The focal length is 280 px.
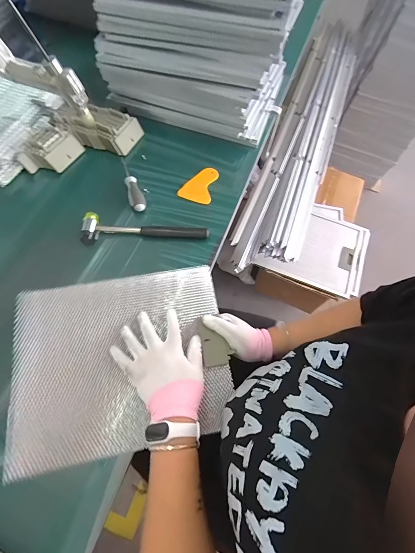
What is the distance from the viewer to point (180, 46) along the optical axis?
20.59 inches

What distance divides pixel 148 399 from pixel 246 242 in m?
0.473

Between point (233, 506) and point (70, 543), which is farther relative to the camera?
point (70, 543)

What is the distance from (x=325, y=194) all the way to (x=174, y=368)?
1064 millimetres

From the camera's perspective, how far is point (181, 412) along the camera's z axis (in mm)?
378

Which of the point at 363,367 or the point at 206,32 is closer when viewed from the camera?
the point at 363,367

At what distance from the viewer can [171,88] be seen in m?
0.596

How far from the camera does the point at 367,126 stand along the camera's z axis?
4.442 feet

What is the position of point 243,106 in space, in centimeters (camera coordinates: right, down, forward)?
(7.4, -34.7, 56.8)

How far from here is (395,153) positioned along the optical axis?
1354 millimetres

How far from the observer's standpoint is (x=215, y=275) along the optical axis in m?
1.314

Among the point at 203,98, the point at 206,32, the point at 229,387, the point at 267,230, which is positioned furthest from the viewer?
the point at 267,230

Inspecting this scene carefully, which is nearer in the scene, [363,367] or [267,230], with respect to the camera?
[363,367]

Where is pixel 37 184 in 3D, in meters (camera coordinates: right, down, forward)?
(-0.403, -0.217, 0.657)

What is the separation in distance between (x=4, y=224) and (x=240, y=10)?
2.178 feet

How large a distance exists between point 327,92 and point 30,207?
106.8 centimetres

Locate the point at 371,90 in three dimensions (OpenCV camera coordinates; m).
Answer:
(0.733, -0.828, 1.239)

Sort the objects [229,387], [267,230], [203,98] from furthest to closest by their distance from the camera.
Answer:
[267,230]
[203,98]
[229,387]

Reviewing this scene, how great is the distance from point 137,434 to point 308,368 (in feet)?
0.899

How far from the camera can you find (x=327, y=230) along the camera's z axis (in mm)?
952

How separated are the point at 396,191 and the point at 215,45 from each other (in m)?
1.579

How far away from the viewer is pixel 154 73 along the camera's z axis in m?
0.575

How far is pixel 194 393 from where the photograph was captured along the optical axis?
395mm
